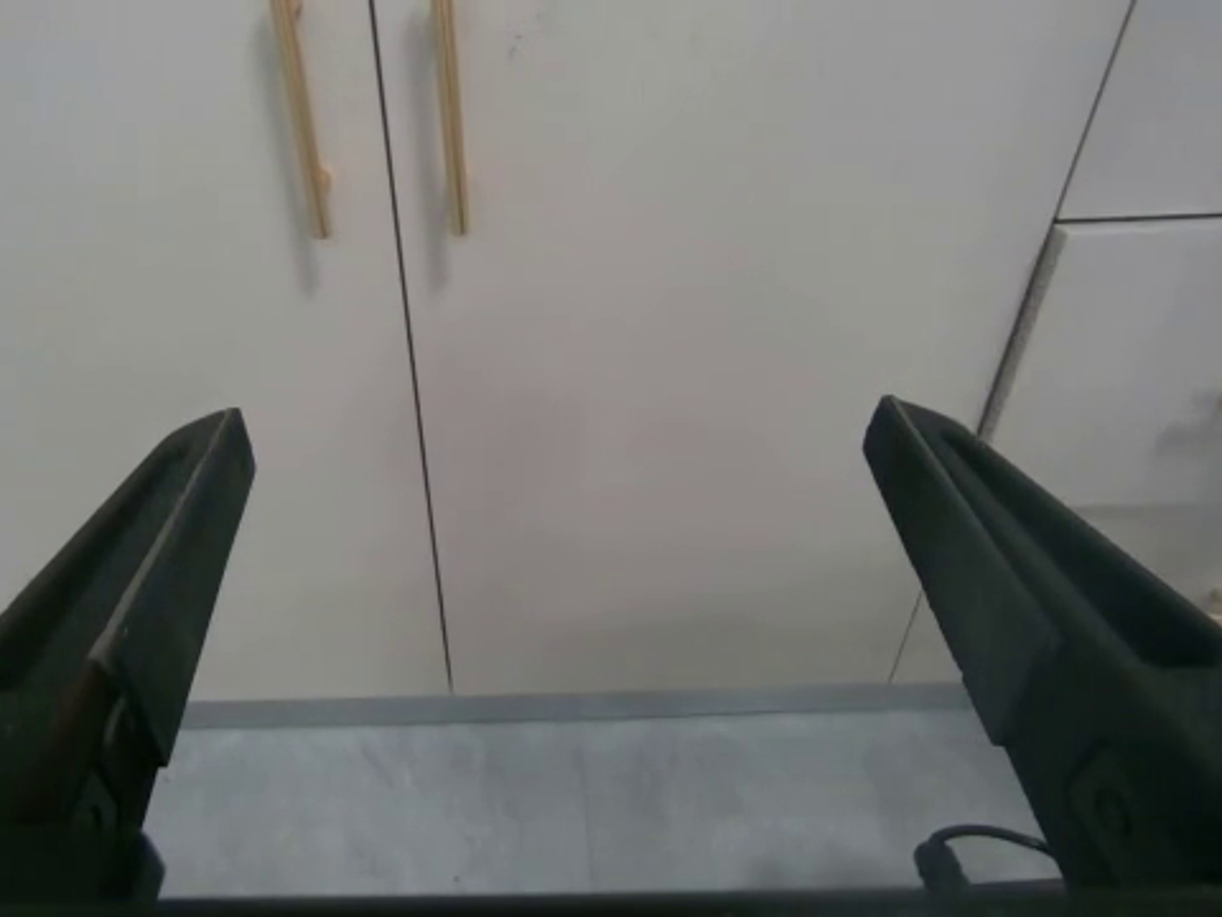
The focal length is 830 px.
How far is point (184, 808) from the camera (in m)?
0.79
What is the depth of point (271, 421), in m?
0.58
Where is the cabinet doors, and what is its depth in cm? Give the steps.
Position in the image: (711, 332)
Edges: (416, 345), (1001, 345)
Size in pixels = 1001 - 416 = 585 px
Real size ≈ 38.9 cm
Depth = focal length × real size / size in pixels = 830 × 38.9 / 585 = 55.2 cm
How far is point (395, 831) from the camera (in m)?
0.76
